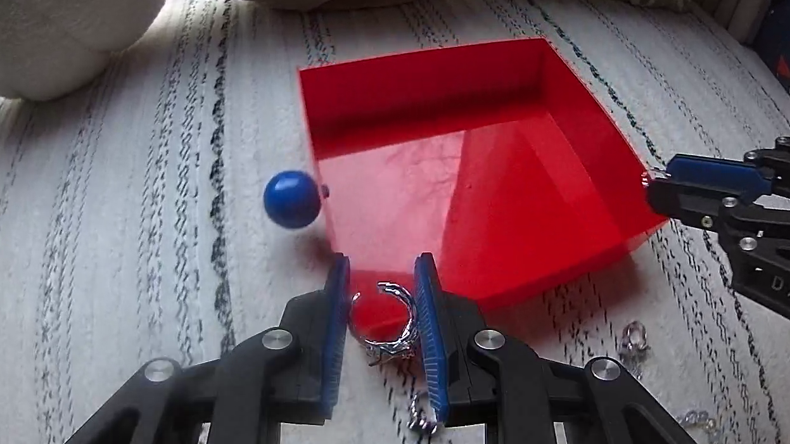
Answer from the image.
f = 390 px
1. Grasp planning: width of the blue ball near (289, 194)? Give it in cm. Just the number.
3.3
2. Of the blue ball near (289, 194) and the red tray near (483, 157), which one is farther from the camera?
red tray
3. What distance separates the white rug near (82, 237) from the camera? Give it in cm. Just the number.
24.2
4. Find the distance between the blue ball near (289, 194) and the white rug near (82, 237). Give it in cm. Just the number.
19.1
